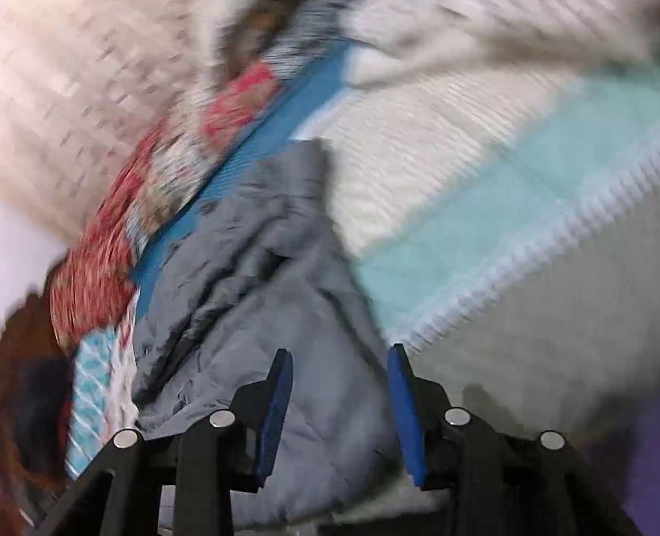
1. Give the depth of pixel (201, 512) relative to the camera. (Unit: centimetres)
4.6 cm
2. distance from camera to pixel (543, 37) in centimetres?
15.8 cm
3. Of the two, pixel (378, 76) and pixel (357, 301), which is closest to the camera?
pixel (357, 301)
4. Is pixel (403, 201) or is pixel (267, 63) the farther one from the camera?
pixel (267, 63)
